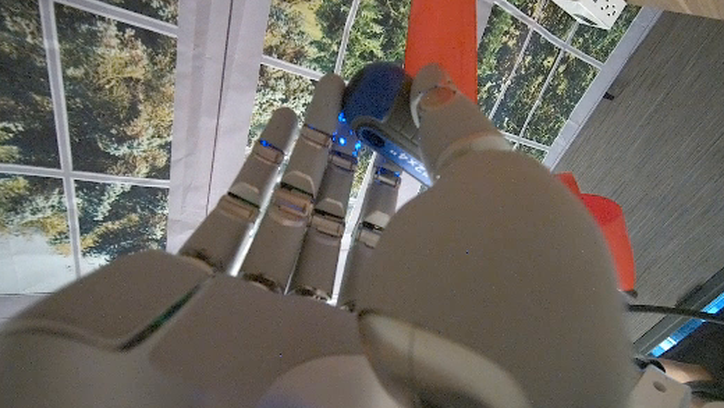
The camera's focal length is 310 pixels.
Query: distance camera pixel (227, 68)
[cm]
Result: 42.4
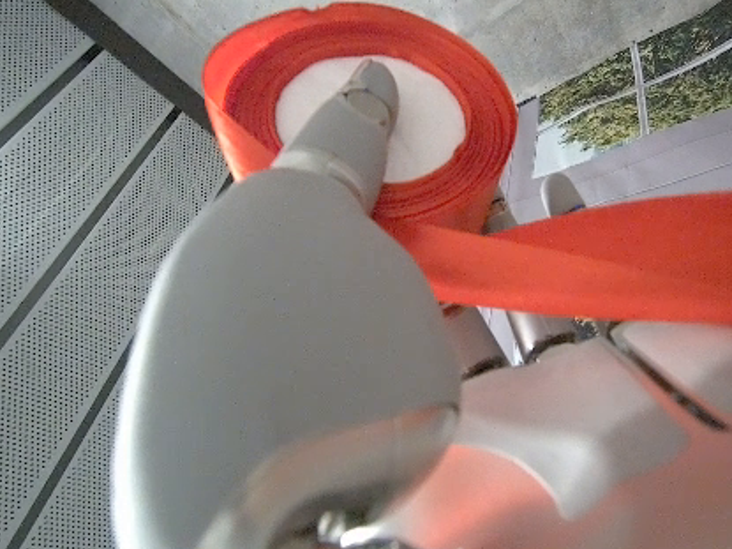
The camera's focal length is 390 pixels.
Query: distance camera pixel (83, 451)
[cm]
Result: 95.3
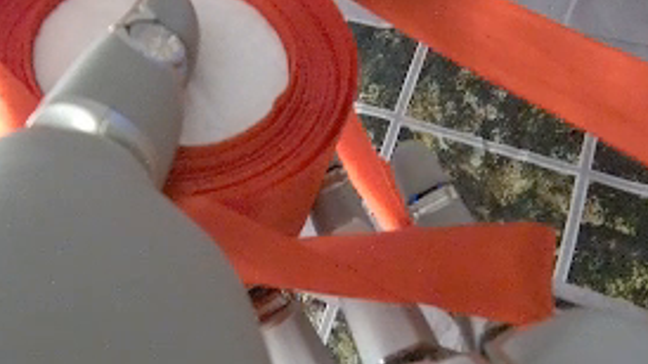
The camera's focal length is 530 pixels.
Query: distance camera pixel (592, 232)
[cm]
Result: 57.3
